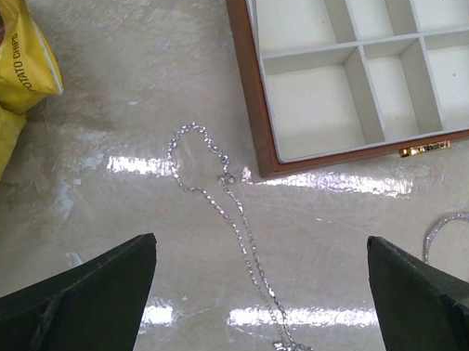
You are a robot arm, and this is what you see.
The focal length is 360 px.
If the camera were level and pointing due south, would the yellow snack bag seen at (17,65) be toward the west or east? East.
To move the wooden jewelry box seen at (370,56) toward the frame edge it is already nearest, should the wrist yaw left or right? Left.
